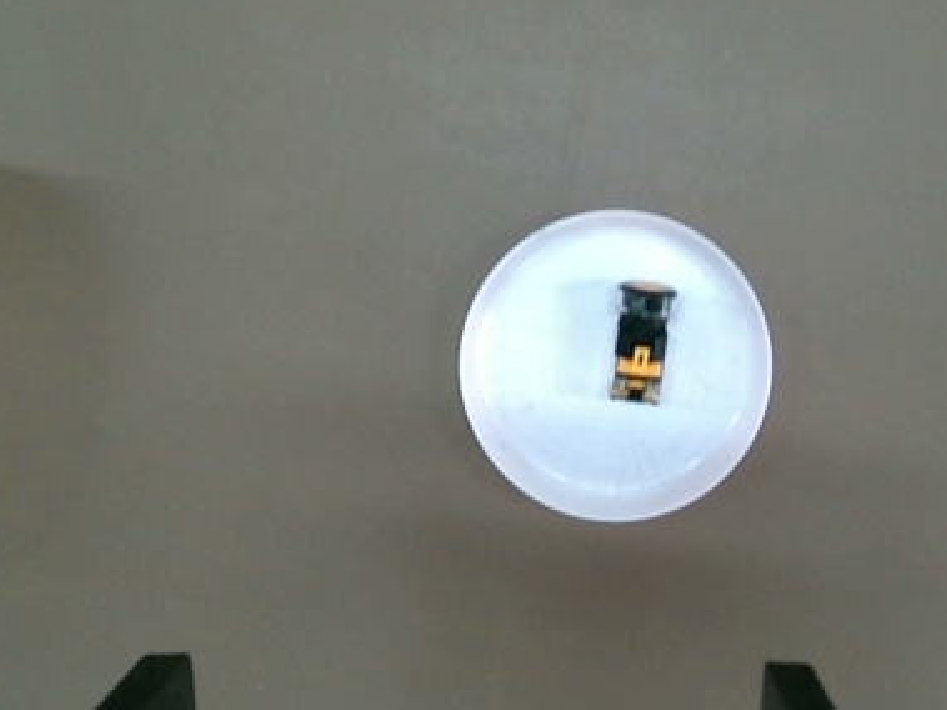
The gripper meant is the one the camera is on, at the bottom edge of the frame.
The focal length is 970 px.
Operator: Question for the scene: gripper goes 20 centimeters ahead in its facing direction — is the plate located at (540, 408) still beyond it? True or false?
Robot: True.
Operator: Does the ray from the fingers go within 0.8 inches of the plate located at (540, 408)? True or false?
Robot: False.
